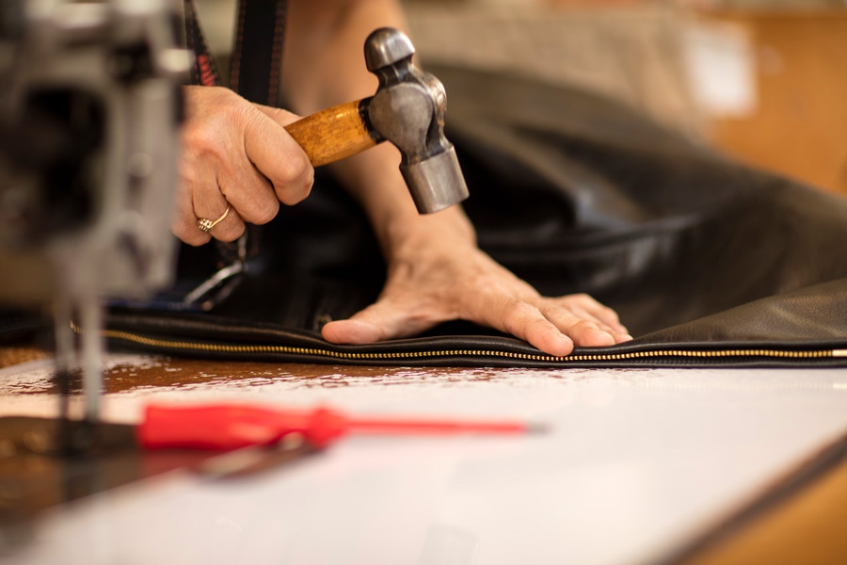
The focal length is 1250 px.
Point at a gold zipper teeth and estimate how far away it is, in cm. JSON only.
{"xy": [503, 355], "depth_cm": 69.4}
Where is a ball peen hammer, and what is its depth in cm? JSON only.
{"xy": [392, 123], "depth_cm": 67.4}
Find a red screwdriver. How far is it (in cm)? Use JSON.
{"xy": [289, 421], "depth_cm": 53.9}
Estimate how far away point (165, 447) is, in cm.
54.6
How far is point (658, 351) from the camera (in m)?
0.672
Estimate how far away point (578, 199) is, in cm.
93.2
